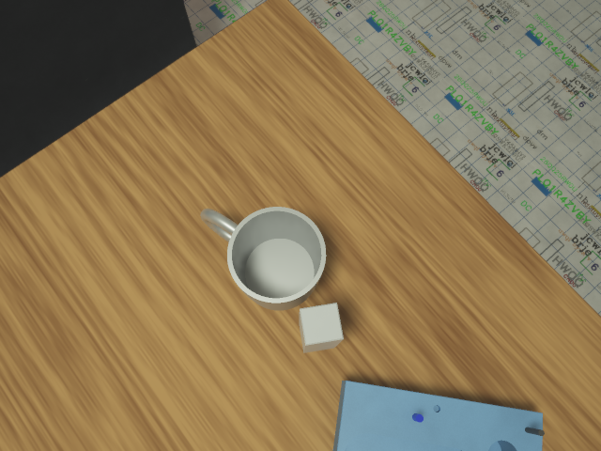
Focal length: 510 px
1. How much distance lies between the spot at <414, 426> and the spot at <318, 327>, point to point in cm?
11.5 centimetres
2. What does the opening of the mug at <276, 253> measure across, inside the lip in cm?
6.7 centimetres
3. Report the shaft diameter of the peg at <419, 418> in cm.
0.6 centimetres
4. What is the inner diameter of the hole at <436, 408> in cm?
0.5 centimetres
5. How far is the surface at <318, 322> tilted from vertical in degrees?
90°
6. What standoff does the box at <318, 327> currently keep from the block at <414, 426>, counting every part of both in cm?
2.7 centimetres
